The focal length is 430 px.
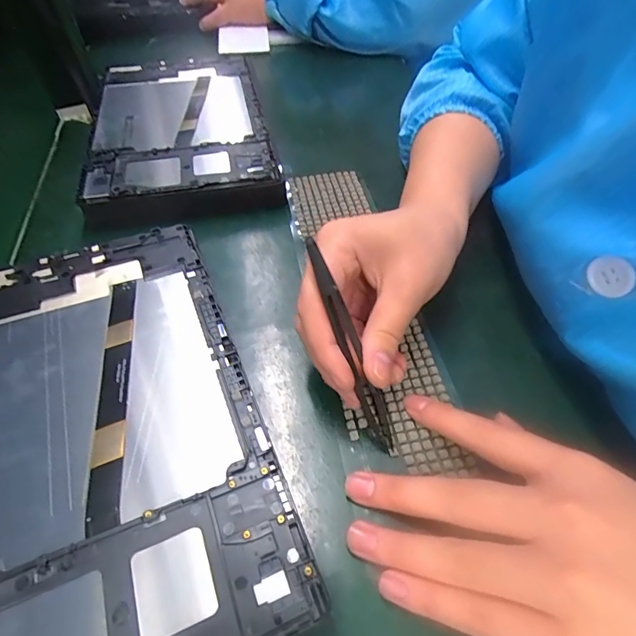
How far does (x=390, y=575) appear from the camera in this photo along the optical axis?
17.4 cm

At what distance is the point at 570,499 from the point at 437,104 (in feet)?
0.909

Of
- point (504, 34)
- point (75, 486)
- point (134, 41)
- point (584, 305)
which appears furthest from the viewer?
point (134, 41)

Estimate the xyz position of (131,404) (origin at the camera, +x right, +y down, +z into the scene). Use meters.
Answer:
(-0.090, 0.042, 0.205)

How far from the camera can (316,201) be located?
0.343 m

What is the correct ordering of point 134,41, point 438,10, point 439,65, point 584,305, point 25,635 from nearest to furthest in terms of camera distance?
point 25,635, point 584,305, point 439,65, point 438,10, point 134,41

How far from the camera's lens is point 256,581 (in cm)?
15.9

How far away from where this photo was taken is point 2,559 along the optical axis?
0.534 ft

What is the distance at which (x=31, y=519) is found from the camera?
0.173 meters

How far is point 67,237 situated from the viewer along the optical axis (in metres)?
0.322

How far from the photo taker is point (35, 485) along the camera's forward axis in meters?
0.181

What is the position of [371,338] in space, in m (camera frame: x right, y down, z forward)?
(0.025, 0.010, 0.203)

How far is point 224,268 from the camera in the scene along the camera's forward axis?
0.299 m

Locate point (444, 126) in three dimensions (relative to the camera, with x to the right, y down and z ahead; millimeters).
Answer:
(91, -138, 308)

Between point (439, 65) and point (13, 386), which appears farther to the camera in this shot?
point (439, 65)

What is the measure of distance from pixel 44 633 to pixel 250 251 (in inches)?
9.13

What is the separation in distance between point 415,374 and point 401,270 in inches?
2.58

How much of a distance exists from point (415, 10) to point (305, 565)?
0.579 m

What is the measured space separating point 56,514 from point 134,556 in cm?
3.9

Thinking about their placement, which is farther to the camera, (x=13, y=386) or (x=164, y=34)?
(x=164, y=34)

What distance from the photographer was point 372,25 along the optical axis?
504mm

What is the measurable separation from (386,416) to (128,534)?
12.9cm

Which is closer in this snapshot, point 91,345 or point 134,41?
point 91,345
